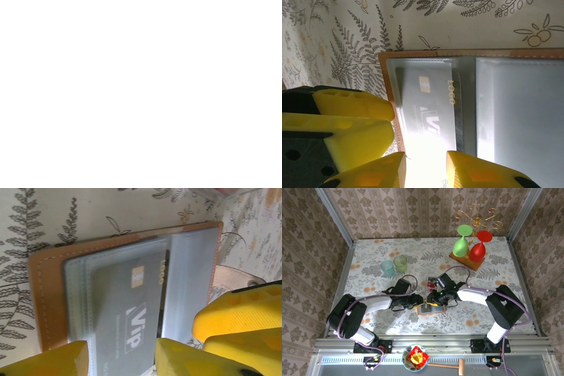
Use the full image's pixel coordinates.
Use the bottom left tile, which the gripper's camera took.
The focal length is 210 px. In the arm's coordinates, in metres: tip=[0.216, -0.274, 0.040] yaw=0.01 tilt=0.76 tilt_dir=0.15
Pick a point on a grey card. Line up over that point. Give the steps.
Grey card: pixel (126, 305)
Where the gripper would land: (102, 335)
Error right in the image ≈ 0.016 m
Error up in the image ≈ 0.011 m
Image right, in the arm's axes = (cos(yaw), sin(yaw)) = (cos(0.01), sin(0.01)) = (1.000, 0.010)
Image up, in the arm's axes = (-sin(yaw), cos(yaw)) = (-0.010, 1.000)
Move = error right · image right + error up · image up = 0.016 · (1.000, 0.010) + 0.011 · (-0.010, 1.000) = (0.016, 0.011) m
Goal = tip + move = (0.216, -0.274) + (0.016, 0.011) = (0.232, -0.263) m
Distance to move = √(0.016² + 0.011²) = 0.019 m
Lined up already (within 0.02 m)? 0.019 < 0.02, so yes
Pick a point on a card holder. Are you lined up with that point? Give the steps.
Card holder: pixel (47, 305)
Where the gripper would land: (102, 335)
Error right in the image ≈ -0.023 m
Error up in the image ≈ 0.024 m
Image right, in the arm's axes = (cos(yaw), sin(yaw)) = (cos(0.01), sin(0.01)) = (1.000, 0.010)
Image up, in the arm's axes = (-sin(yaw), cos(yaw)) = (-0.010, 1.000)
Move = error right · image right + error up · image up = -0.023 · (1.000, 0.010) + 0.024 · (-0.010, 1.000) = (-0.023, 0.024) m
Goal = tip + move = (0.216, -0.274) + (-0.023, 0.024) = (0.193, -0.250) m
Distance to move = √((-0.023)² + 0.024²) = 0.033 m
Lined up (within 0.02 m)? 0.033 ≥ 0.02, so no
